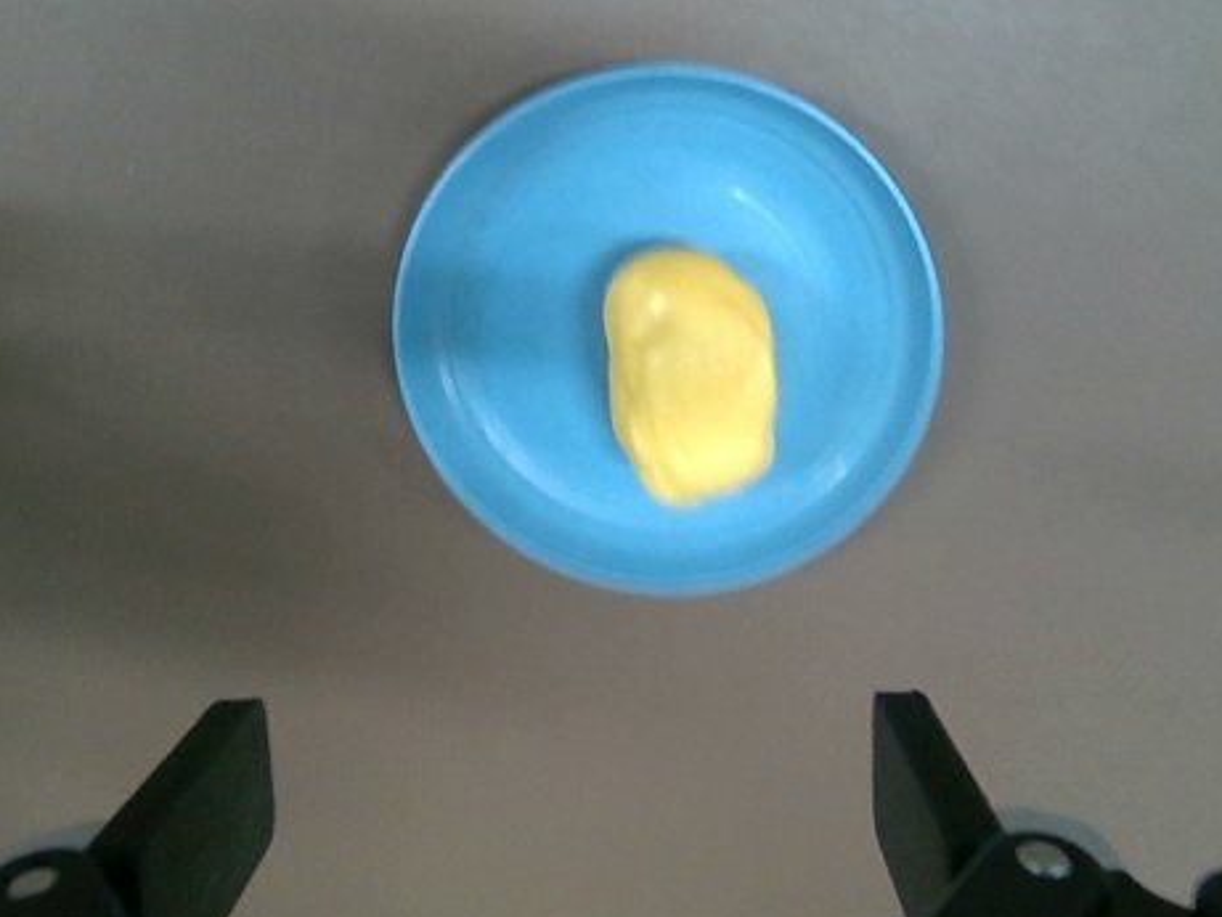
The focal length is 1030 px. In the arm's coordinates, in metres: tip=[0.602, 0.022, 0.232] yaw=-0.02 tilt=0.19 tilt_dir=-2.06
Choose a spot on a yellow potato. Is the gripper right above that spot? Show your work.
Yellow potato: pixel (690, 329)
Where the gripper would land: (649, 363)
Gap right in the picture ~ 0.013 m
Gap up in the picture ~ 0.010 m
Picture right, in the arm's axes = (cos(yaw), sin(yaw)) = (cos(-0.02), sin(-0.02)) = (1.000, -0.020)
Picture up, in the arm's axes = (-sin(yaw), cos(yaw)) = (0.020, 1.000)
Move = gap right * picture right + gap up * picture up = 0.013 * (1.000, -0.020) + 0.010 * (0.020, 1.000) = (0.013, 0.010) m
Goal = tip + move = (0.602, 0.022) + (0.013, 0.010) = (0.615, 0.032) m
Distance to move = sqrt(0.013**2 + 0.010**2) = 0.016 m
Lined up (within 0.02 m)? 0.016 < 0.02, so yes
